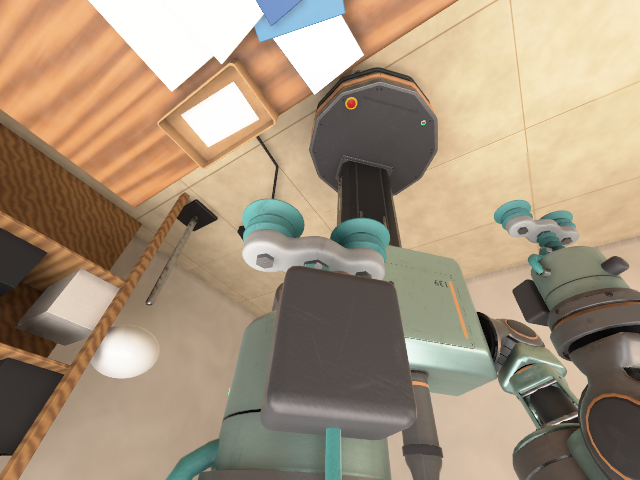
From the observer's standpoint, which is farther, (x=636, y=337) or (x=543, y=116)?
(x=543, y=116)

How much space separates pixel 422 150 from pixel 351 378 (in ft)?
4.387

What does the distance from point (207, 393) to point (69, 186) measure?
1759 mm

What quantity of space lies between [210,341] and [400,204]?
1930 mm

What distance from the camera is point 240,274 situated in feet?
8.091

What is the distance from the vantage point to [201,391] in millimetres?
2229

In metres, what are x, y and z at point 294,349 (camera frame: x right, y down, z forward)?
(-0.005, 0.023, 0.061)

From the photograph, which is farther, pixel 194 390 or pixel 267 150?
pixel 194 390

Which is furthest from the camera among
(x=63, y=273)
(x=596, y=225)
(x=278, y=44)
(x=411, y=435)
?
(x=596, y=225)

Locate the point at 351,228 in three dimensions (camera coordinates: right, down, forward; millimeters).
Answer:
(16, -6, 148)

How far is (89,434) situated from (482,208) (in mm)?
2642

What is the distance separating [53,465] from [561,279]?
7.365ft

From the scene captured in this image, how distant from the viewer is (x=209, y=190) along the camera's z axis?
5.948 feet

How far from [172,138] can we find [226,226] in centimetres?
142.4

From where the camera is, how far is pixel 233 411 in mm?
80

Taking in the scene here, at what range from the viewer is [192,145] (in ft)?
2.331

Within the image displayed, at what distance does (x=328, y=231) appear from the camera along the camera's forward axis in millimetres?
2013

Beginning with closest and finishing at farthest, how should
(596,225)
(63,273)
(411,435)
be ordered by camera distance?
(411,435) < (63,273) < (596,225)

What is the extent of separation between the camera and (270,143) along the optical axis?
1.548 meters

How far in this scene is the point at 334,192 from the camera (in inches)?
69.32

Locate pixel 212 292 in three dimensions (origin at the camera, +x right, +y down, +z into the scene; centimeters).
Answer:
(-99.4, 48.6, 263.1)

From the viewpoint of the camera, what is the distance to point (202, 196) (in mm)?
1853
